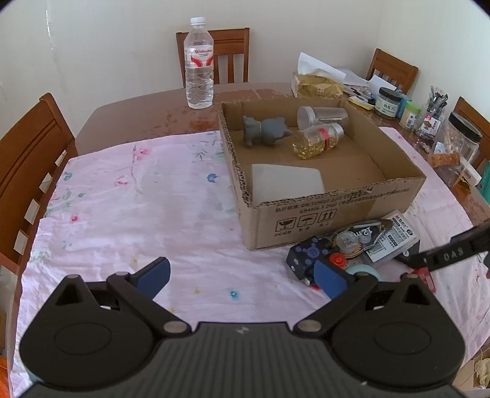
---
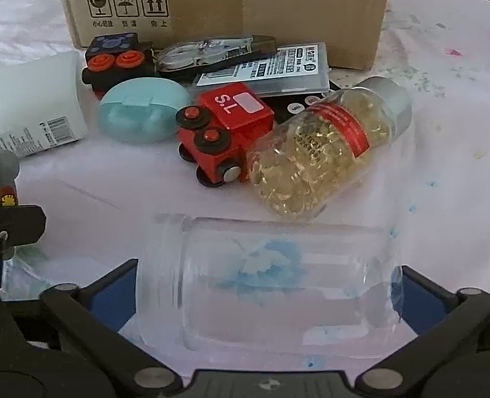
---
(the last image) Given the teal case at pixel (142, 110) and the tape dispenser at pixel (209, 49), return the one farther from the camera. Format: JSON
{"answer": "tape dispenser"}
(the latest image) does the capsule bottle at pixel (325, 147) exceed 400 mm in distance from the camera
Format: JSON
{"answer": false}
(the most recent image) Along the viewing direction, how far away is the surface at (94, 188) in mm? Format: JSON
{"answer_mm": 206}
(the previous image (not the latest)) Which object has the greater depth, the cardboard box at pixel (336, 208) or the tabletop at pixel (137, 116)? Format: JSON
{"answer": "tabletop"}
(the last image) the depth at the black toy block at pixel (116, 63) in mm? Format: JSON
{"answer_mm": 237}
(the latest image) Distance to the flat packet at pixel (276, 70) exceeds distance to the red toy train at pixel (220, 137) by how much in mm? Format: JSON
{"answer_mm": 40}
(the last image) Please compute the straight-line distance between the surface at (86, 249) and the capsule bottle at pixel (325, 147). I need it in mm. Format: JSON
{"answer_mm": 127}
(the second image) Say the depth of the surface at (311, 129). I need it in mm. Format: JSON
{"answer_mm": 174}
